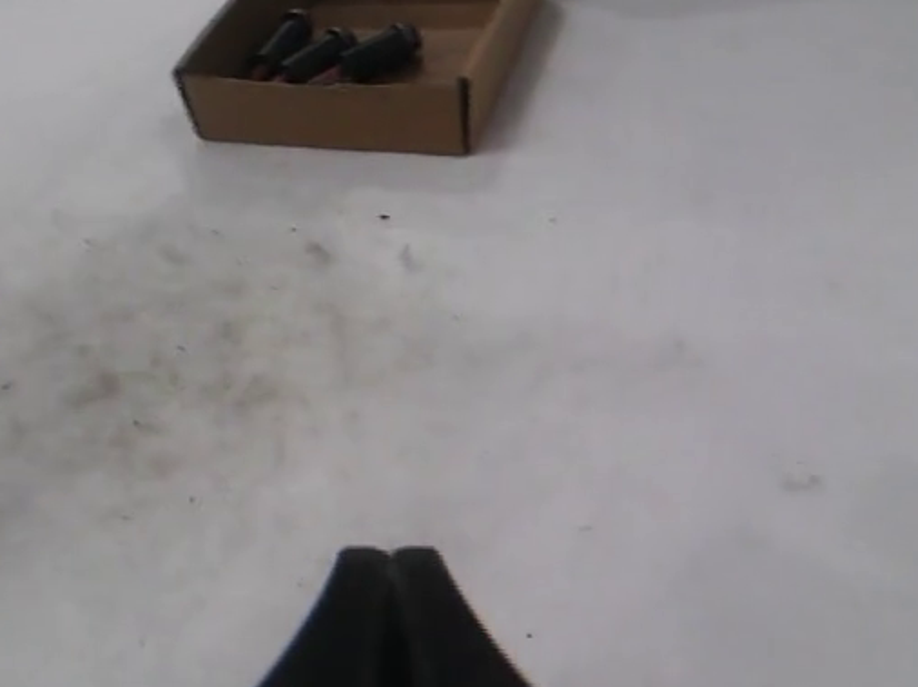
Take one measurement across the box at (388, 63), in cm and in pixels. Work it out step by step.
Real size ≈ 16.4 cm
Endpoints: (178, 63), (514, 63)
Size in the image = 514 − 178 = 336 px
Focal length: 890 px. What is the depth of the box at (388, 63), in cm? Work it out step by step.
Depth = focal length × real size ÷ size in the image = 890 × 16.4 ÷ 336 = 43.4 cm
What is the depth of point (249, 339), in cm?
35.3
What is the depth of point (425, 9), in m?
0.510
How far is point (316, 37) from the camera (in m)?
0.505
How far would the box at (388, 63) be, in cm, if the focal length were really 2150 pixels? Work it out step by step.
Depth = focal length × real size ÷ size in the image = 2150 × 16.4 ÷ 336 = 104.9 cm
